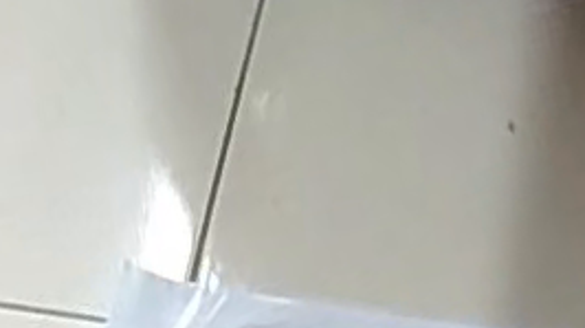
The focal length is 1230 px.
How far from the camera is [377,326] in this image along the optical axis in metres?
0.561

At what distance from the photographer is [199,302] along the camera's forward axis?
573 millimetres

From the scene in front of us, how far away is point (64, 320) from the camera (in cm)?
57.2

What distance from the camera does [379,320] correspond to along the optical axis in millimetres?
564

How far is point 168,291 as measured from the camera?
1.889 ft

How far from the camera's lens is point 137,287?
1.894 ft
